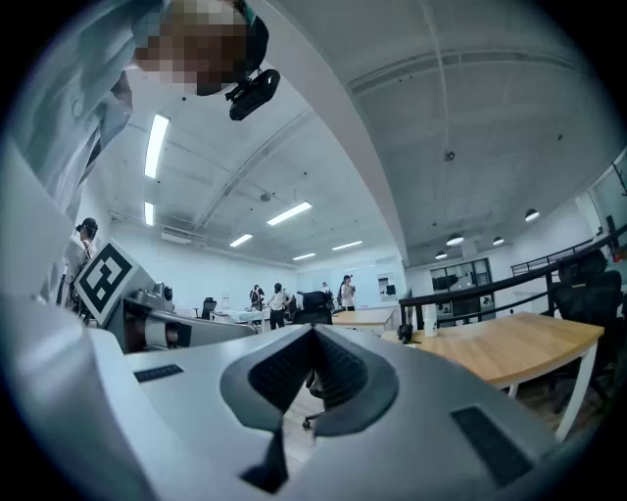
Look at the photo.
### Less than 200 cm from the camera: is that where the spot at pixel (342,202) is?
Nope.

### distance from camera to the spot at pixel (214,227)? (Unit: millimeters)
4632 mm.

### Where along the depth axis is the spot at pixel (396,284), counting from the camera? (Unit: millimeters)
5318 mm.

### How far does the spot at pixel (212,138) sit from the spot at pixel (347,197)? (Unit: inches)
134.5 in.

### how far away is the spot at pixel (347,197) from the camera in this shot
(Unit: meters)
3.961 m.

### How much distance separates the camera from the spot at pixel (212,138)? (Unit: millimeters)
1747 mm.

